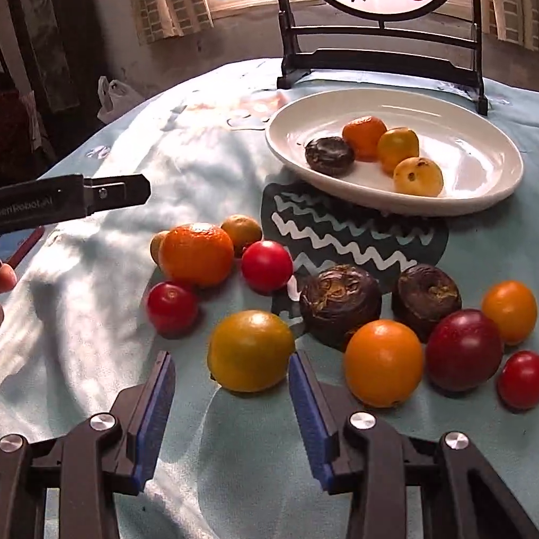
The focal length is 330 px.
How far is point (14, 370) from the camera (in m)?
0.192
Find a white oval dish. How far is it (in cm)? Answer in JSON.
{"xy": [481, 165], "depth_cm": 23.9}
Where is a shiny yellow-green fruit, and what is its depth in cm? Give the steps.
Location: (252, 344)
Opposite edges: (251, 310), (251, 392)
Size in pixels = 392 − 310 = 82 px
Physical size ≈ 3.8 cm
Distance from the camera = focal length × physical size / size in pixels = 330 × 3.8 / 82 = 15.3 cm
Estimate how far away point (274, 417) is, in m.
0.143
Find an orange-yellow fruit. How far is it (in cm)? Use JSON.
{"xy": [384, 356], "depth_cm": 12.2}
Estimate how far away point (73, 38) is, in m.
1.124
